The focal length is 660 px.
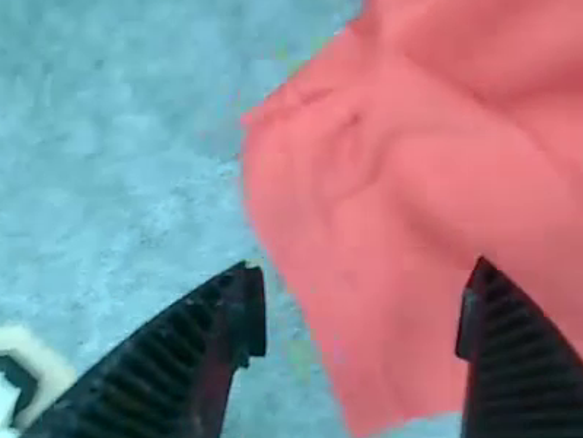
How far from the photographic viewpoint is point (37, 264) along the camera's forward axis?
0.19m

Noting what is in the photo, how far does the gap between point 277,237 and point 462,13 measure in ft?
0.24

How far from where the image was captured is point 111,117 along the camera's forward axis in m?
0.17

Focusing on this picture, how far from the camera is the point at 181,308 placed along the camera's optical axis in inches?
4.71

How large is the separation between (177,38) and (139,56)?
0.01 meters

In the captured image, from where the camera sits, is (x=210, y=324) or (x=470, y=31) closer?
(x=210, y=324)

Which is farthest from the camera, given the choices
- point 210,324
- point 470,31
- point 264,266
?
point 264,266

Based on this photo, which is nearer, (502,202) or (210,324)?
(210,324)

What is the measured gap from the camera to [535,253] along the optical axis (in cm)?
18.0

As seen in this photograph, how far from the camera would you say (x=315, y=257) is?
18.5cm

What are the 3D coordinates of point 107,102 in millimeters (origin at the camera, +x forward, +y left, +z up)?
(168, 47, 30)

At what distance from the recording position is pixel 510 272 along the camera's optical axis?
7.19 inches

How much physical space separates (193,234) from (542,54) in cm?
10.1

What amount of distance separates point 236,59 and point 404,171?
0.05 m

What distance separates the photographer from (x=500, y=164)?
6.66 inches

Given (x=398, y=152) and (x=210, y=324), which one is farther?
(x=398, y=152)

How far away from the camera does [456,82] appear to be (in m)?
0.16

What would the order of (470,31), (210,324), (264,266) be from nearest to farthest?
(210,324)
(470,31)
(264,266)

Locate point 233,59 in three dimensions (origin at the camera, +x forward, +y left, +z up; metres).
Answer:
(0.161, 0.014, 0.039)

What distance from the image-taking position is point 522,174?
0.558 feet

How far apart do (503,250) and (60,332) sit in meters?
0.13

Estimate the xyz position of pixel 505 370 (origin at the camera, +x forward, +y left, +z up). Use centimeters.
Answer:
(10.5, -3.3, -2.4)
